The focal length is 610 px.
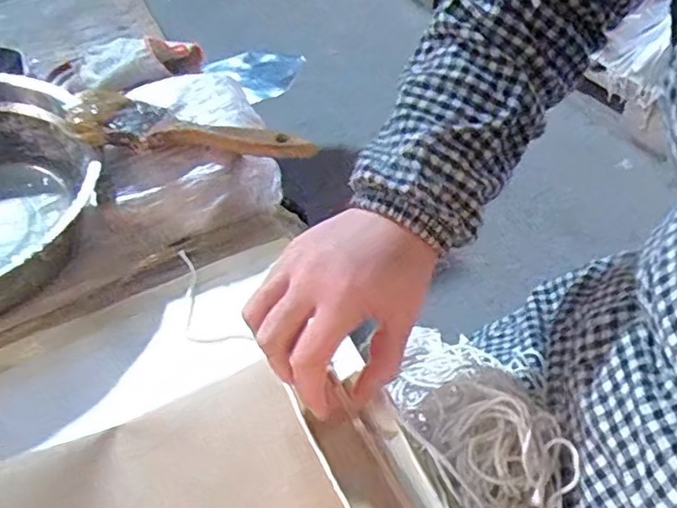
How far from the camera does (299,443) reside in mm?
341

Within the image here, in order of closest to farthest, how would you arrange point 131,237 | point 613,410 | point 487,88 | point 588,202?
point 613,410 < point 487,88 < point 131,237 < point 588,202

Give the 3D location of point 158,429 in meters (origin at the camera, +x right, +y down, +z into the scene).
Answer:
(-0.110, 0.107, 0.369)

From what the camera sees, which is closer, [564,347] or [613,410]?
[613,410]

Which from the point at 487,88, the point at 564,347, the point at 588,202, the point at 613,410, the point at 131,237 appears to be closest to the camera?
the point at 613,410

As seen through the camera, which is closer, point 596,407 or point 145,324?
point 596,407

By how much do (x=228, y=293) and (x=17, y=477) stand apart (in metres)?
0.171

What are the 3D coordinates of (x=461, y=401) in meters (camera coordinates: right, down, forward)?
(0.076, 0.091, 0.373)

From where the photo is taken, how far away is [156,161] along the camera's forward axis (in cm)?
45.4

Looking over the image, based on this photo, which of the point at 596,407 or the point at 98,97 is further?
the point at 98,97

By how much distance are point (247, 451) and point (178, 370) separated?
84 millimetres

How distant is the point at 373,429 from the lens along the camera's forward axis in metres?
0.349

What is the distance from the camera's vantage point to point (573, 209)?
151.8 centimetres

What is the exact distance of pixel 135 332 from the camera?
43.6 centimetres

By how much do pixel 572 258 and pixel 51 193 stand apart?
117.2cm

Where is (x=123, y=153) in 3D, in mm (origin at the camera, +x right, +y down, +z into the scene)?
(-160, -75, 452)

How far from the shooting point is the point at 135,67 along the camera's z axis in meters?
0.567

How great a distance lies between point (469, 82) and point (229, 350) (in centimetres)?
22.6

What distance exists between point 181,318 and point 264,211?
110 millimetres

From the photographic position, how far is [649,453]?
0.916 ft

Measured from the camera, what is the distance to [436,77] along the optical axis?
351mm

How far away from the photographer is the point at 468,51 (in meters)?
0.351

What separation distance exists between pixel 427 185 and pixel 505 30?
4.03 inches
